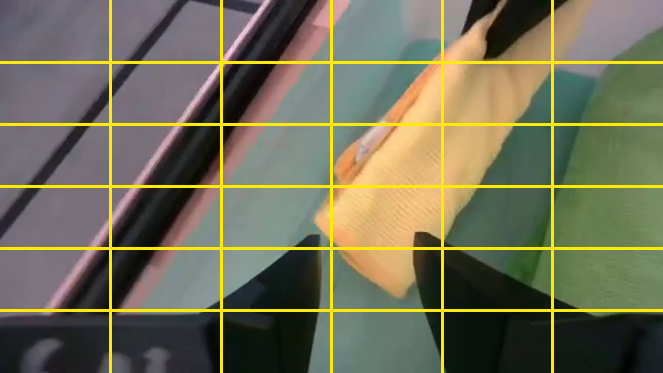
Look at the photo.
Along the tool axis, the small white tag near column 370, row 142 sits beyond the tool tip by 4.5 centimetres.
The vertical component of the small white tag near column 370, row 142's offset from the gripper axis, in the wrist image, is 2.5 centimetres up.
